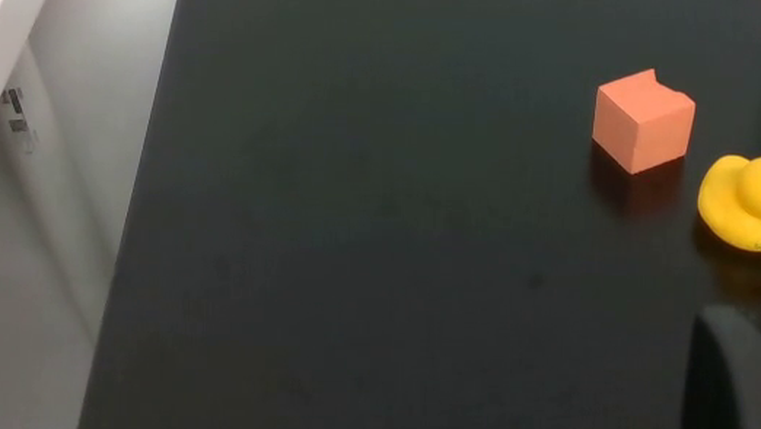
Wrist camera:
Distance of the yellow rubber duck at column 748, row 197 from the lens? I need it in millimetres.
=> About 453 millimetres
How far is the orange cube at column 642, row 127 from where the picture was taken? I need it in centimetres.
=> About 48.7 centimetres
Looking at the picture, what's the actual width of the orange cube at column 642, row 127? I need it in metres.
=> About 0.059 metres
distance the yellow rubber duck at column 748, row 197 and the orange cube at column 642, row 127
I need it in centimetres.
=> About 6.7 centimetres
